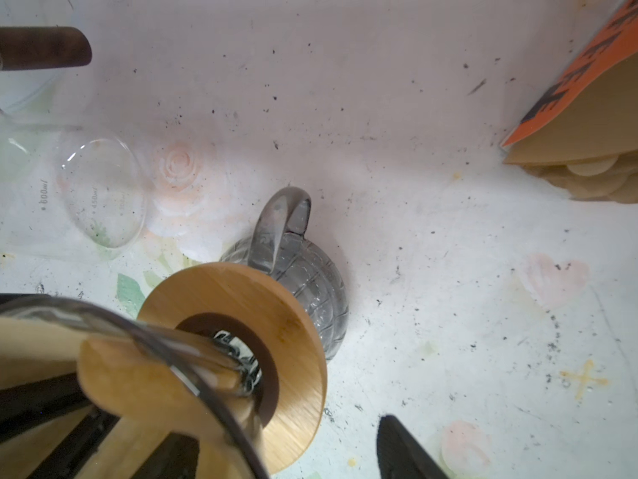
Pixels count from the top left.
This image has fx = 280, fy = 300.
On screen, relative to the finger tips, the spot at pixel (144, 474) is lower.
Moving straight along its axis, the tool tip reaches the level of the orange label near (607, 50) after 10.1cm.
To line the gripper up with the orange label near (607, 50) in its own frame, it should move 15.3cm to the right and 11.3cm up.
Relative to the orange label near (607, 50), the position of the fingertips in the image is lower.
